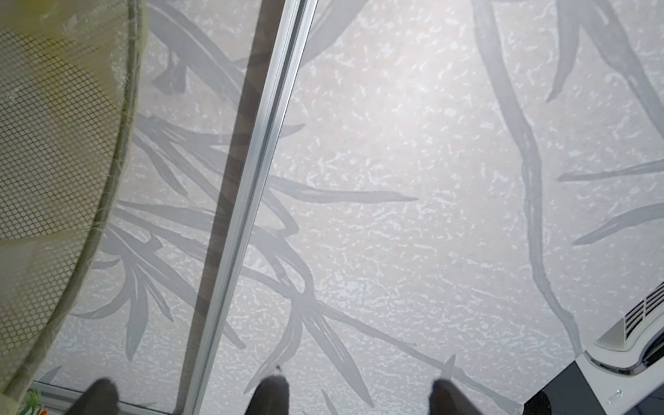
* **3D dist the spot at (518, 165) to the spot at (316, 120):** 24.0 centimetres
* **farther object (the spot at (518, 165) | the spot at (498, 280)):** the spot at (498, 280)
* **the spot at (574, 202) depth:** 53.5 centimetres
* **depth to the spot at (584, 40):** 42.0 centimetres
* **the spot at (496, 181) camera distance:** 51.8 centimetres
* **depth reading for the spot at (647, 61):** 43.4 centimetres
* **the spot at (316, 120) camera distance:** 46.4 centimetres
